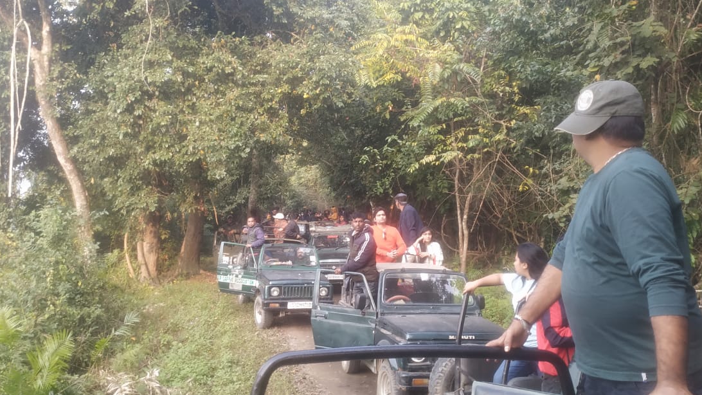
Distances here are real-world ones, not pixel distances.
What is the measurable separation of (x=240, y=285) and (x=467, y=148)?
5.68 m

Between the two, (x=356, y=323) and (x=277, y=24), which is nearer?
(x=356, y=323)

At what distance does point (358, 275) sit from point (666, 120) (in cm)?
421

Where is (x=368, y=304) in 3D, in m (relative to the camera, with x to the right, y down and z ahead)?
(0.21, 1.31, 7.16)

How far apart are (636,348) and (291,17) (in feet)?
48.9

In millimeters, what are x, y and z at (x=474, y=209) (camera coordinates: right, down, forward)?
(2948, 286, 13984)

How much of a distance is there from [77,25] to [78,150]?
11.4 feet

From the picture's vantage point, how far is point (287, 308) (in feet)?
34.5

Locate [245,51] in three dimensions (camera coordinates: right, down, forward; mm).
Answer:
(-2739, -3799, 15507)

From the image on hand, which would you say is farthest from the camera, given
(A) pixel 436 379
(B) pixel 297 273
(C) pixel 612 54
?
(B) pixel 297 273

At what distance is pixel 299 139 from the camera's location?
693 inches

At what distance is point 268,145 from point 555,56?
772 centimetres

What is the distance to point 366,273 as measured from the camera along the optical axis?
8.22m

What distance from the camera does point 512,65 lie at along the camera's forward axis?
38.7 ft

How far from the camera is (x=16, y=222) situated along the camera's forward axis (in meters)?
13.1

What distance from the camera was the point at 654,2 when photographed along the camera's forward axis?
6.29 metres

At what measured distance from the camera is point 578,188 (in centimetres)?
720

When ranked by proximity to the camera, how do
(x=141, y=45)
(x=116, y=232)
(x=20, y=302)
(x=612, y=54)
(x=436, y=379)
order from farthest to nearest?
(x=116, y=232)
(x=141, y=45)
(x=20, y=302)
(x=612, y=54)
(x=436, y=379)

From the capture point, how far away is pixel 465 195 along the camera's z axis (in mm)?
13405

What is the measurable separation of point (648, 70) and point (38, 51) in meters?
14.0

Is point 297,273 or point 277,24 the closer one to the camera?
point 297,273

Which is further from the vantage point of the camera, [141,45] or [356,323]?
[141,45]

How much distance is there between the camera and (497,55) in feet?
39.0
